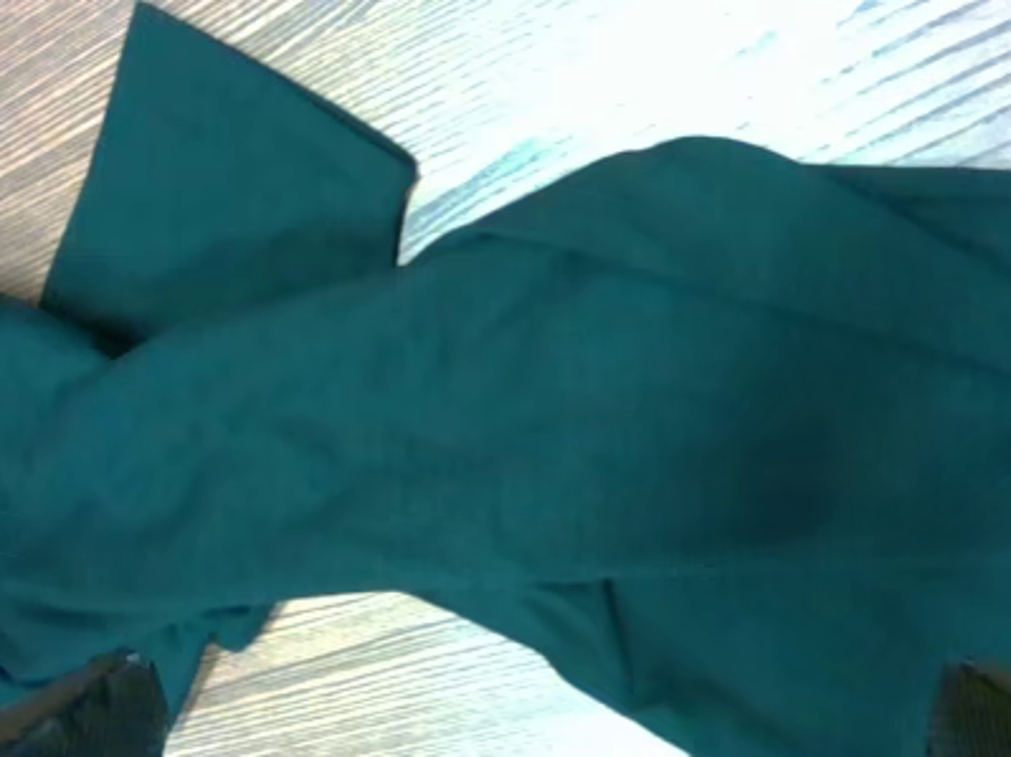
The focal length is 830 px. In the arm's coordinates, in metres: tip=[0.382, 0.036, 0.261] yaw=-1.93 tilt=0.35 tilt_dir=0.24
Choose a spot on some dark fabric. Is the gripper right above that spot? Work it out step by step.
Dark fabric: at (758, 421)
Going straight down, the gripper lands at: (672, 392)
Error right in the image ≈ 0.036 m
Error up in the image ≈ -0.011 m
Image right, in the arm's axes = (cos(yaw), sin(yaw)) = (cos(-1.93), sin(-1.93)) = (-0.352, -0.936)
Image up, in the arm's axes = (-sin(yaw), cos(yaw)) = (0.936, -0.352)
Move = error right × image right + error up × image up = 0.036 × (-0.352, -0.936) + (-0.011) × (0.936, -0.352) = (-0.023, -0.030) m
New position = tip + move = (0.382, 0.036) + (-0.023, -0.030) = (0.359, 0.006) m
Distance to move = √((-0.023)² + (-0.030)²) = 0.038 m
Lined up (within 0.02 m)? 0.038 ≥ 0.02, so no
